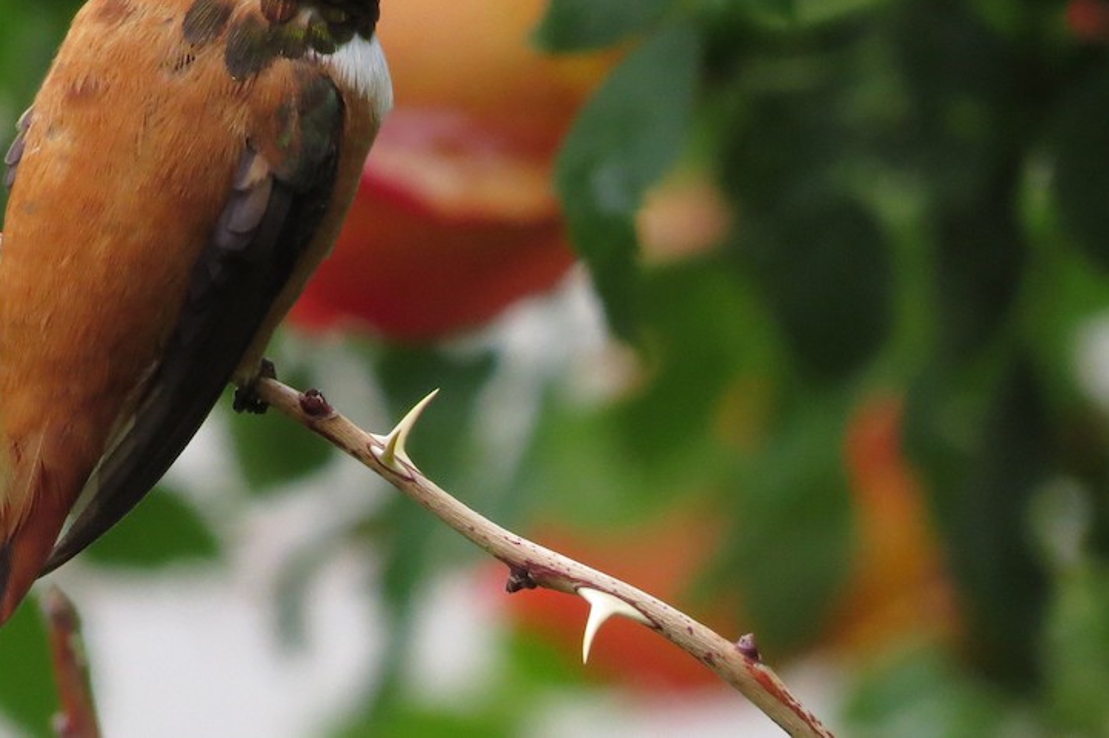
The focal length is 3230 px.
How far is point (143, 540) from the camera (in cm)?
27.9
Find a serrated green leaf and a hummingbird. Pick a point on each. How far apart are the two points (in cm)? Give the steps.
Serrated green leaf: pixel (625, 159), depth ~ 21.5 cm
Hummingbird: pixel (182, 165), depth ~ 18.9 cm
Offset in the image plane ~ 2.9 cm
Depth offset = 21.5 - 18.9 = 2.6 cm
Total distance = sqrt(offset in the image plane**2 + depth offset**2) = sqrt(2.9**2 + 2.6**2) = 3.9 cm
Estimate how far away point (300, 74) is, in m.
0.196
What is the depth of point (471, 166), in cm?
24.2
